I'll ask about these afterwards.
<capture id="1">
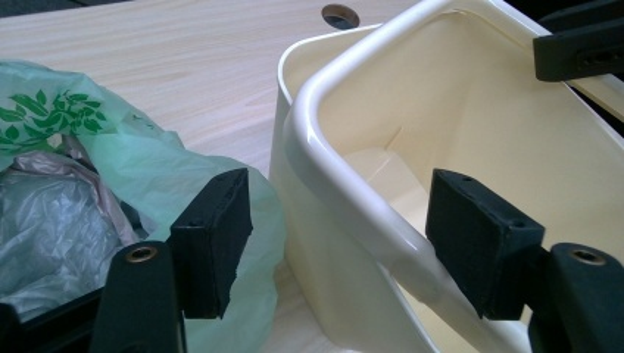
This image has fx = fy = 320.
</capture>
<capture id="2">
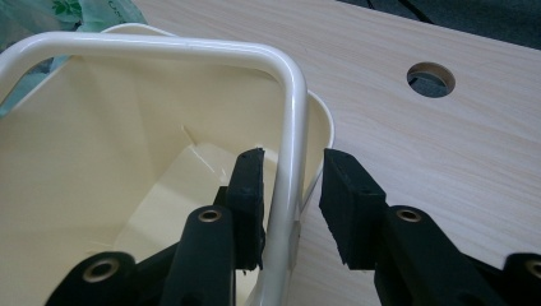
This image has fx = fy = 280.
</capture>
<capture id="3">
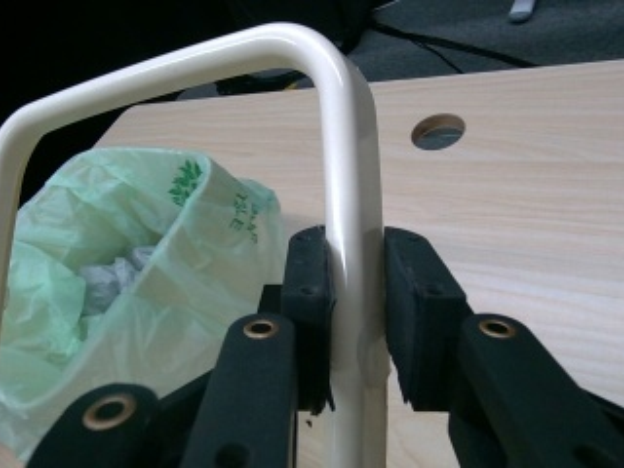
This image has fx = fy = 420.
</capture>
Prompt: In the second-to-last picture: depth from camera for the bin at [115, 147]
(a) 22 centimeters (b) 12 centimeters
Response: a

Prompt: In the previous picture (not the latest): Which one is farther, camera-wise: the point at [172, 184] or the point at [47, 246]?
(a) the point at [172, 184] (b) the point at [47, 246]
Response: a

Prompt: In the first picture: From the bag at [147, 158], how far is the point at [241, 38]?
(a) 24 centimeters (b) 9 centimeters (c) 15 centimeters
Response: a

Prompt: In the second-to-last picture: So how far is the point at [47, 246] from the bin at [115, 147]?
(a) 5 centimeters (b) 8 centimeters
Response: b

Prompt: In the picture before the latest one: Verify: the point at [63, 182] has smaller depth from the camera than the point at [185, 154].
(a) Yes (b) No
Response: a

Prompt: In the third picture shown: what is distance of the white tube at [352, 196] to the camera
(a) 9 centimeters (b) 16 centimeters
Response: a

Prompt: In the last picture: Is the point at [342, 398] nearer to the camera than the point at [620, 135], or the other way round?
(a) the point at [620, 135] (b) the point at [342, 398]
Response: b

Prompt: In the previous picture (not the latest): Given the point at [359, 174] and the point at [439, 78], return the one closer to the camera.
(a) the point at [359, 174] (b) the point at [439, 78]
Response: a

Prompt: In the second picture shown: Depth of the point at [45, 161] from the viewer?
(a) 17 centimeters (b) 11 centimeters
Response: a

